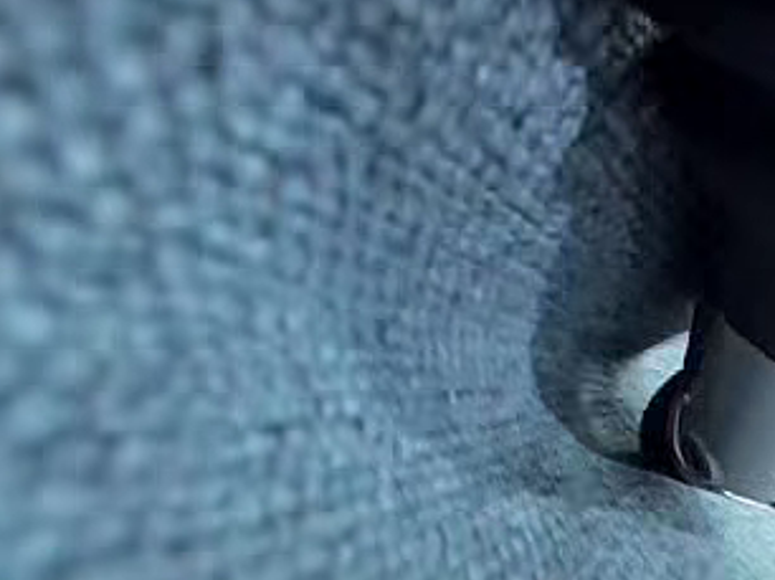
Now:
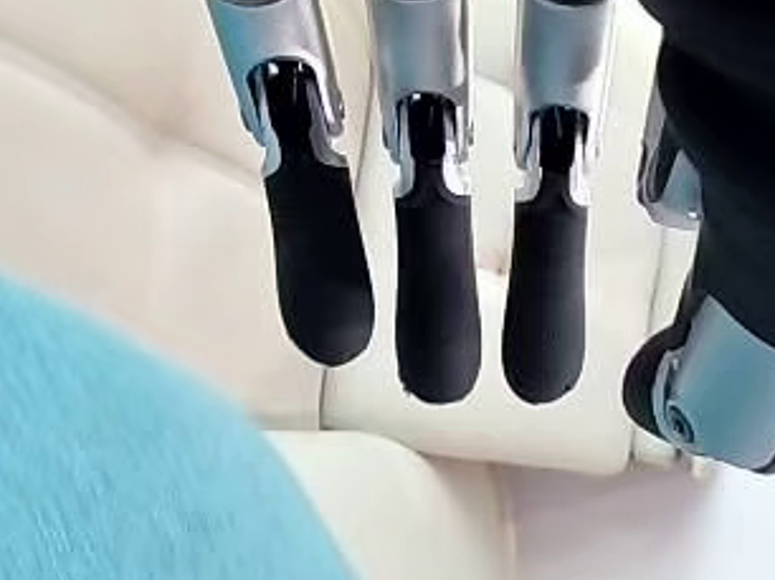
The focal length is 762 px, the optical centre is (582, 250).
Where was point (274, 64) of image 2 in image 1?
moved
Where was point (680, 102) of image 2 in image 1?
on the gripper
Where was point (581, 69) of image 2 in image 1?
moved
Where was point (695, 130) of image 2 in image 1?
on the gripper
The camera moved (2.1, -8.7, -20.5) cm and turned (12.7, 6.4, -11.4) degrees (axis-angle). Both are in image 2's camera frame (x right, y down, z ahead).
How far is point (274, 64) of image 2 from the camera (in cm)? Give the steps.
In image 1: it moved, so can't triangulate
Depth by eye ≈ 13.1 cm
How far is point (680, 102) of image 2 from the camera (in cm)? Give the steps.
In image 1: it moves with the camera, so can't triangulate
Depth by eye ≈ 7.8 cm
